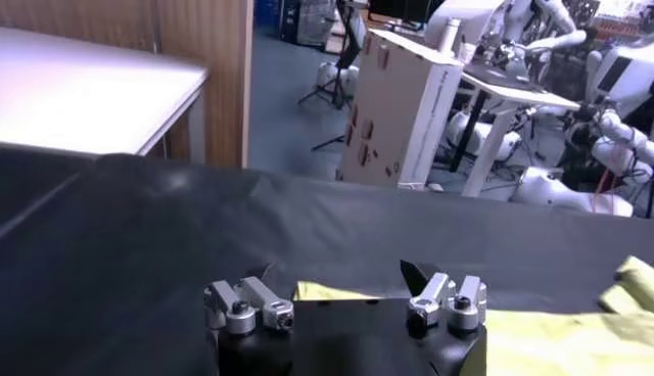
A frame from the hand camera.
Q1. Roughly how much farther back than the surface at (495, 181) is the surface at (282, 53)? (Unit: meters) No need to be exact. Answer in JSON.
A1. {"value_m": 2.5}

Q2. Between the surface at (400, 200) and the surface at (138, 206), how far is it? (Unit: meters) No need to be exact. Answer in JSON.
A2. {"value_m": 0.3}

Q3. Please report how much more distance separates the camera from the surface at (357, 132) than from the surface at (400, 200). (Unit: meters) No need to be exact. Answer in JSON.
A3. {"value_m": 1.2}

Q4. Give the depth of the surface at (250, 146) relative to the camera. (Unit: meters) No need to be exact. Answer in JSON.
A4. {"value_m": 2.3}

